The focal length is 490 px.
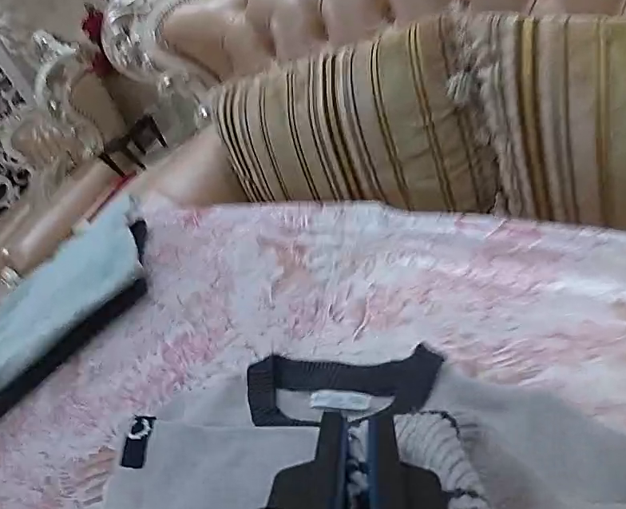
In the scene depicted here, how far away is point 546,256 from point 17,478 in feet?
1.91

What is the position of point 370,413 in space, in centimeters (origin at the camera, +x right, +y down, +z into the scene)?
(3.6, 9.9, 29.5)

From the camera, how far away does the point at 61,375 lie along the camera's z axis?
0.55 m

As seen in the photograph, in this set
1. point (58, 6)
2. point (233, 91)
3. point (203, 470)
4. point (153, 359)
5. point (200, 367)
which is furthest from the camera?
point (58, 6)

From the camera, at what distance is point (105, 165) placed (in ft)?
5.47

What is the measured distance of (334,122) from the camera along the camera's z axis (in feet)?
2.37

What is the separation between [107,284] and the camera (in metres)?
0.54

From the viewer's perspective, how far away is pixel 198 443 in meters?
0.33

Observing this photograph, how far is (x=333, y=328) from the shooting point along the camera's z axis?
14.77 inches

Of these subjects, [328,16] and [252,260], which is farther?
[328,16]

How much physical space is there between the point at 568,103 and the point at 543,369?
0.34 m

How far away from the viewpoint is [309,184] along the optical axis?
82.1cm

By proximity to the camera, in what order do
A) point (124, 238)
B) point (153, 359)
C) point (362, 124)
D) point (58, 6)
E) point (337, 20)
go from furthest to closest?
1. point (58, 6)
2. point (337, 20)
3. point (362, 124)
4. point (124, 238)
5. point (153, 359)

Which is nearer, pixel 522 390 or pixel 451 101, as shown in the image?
pixel 522 390

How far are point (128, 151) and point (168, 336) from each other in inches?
50.18

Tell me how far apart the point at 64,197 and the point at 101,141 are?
256mm

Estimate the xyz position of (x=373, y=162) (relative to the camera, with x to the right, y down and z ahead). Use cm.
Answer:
(8.7, -13.6, 71.1)

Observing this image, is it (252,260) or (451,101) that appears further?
(451,101)

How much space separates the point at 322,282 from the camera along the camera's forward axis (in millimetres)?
422

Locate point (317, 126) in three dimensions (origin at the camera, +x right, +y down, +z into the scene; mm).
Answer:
(5, -199, 750)

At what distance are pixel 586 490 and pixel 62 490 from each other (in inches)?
17.70

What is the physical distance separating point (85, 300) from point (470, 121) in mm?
530

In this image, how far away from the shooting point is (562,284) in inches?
11.78
